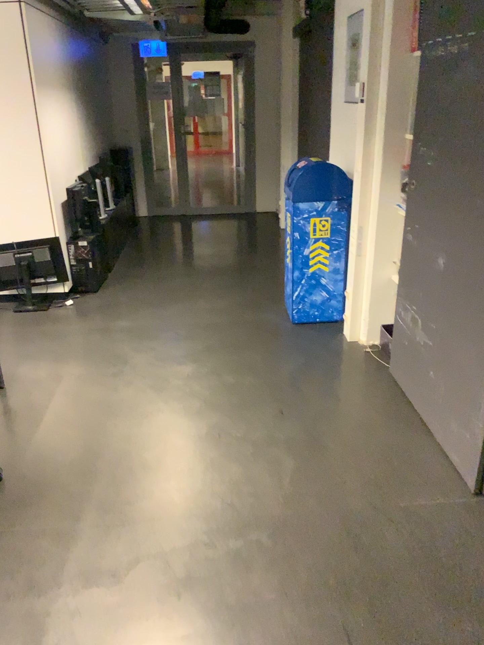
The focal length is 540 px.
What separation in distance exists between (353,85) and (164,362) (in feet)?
7.10

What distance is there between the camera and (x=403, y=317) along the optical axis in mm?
2781

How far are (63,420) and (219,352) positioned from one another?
3.45 ft

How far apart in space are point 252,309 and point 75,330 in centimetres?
127

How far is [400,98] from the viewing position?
263 cm

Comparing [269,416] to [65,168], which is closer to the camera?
[269,416]

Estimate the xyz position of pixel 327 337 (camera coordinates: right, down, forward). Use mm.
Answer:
(573, 146, 3537)

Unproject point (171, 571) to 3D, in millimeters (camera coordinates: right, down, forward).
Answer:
(-234, 862, 1800)

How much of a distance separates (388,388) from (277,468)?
0.92 meters

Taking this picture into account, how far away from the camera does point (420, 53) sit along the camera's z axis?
237 cm

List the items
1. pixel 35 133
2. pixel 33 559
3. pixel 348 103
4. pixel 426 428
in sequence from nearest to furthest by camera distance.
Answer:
pixel 33 559
pixel 426 428
pixel 348 103
pixel 35 133

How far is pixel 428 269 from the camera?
2.41m

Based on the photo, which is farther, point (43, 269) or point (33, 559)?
point (43, 269)

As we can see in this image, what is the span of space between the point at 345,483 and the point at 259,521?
409mm

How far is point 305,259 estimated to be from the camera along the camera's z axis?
3.58 meters

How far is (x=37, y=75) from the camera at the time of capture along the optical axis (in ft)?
12.7

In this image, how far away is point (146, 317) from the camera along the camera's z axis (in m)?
3.91

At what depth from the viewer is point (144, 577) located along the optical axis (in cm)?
178

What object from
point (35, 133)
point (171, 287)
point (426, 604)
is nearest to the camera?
point (426, 604)

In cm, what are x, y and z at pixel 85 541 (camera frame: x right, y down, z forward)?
(-56, 82, 193)

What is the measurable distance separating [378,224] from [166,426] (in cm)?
161

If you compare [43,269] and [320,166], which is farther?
[43,269]

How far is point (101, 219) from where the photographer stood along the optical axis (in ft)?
15.8
